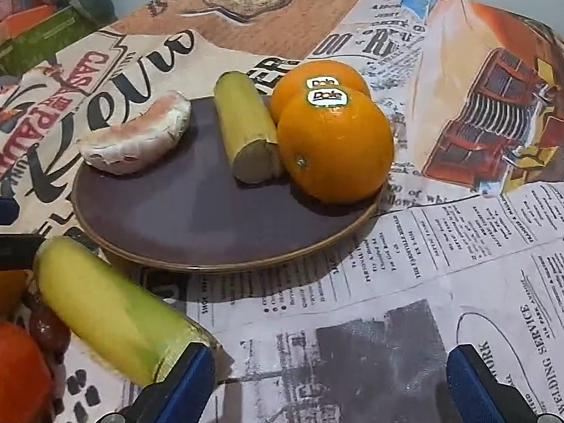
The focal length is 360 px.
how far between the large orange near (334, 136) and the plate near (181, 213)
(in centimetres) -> 9.6 centimetres.
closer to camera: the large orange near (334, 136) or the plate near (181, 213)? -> The large orange.
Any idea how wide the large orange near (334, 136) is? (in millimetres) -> 57 millimetres.
